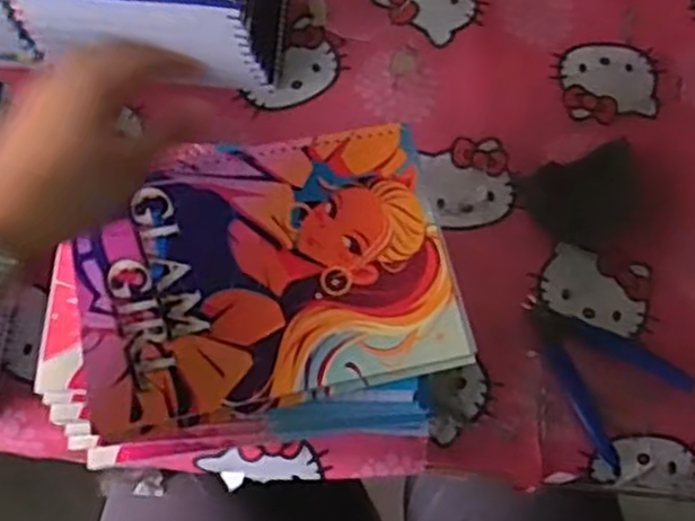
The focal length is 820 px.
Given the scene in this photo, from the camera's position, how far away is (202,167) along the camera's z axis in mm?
474

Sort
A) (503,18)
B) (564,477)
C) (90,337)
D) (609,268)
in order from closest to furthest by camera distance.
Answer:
(90,337)
(564,477)
(609,268)
(503,18)

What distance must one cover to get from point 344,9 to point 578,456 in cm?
38.9

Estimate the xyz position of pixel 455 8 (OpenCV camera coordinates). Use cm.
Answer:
(8.7, -20.3, 65.9)

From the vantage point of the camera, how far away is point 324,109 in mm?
629

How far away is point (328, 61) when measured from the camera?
0.65m

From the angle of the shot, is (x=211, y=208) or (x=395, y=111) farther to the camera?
(x=395, y=111)

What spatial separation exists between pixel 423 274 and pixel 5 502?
3.028 feet

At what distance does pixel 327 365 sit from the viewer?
0.43 m

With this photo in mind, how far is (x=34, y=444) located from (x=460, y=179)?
0.35 metres

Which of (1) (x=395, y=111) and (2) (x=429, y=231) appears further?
(1) (x=395, y=111)

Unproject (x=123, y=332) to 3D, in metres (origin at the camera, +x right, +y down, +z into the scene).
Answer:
(-0.117, 0.038, 0.438)

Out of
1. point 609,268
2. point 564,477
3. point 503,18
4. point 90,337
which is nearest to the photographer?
point 90,337

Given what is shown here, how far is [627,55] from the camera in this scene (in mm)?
643

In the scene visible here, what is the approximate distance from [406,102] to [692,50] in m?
0.24

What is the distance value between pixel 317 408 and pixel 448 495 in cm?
18.9

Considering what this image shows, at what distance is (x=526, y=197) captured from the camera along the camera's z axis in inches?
23.28

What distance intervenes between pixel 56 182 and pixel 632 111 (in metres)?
0.44

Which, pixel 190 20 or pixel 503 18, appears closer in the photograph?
pixel 190 20

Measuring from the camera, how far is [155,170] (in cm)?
47.0

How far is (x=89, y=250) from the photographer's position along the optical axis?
453 millimetres

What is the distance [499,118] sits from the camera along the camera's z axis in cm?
62.1

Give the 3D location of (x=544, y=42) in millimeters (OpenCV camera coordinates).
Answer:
(158, -175, 650)
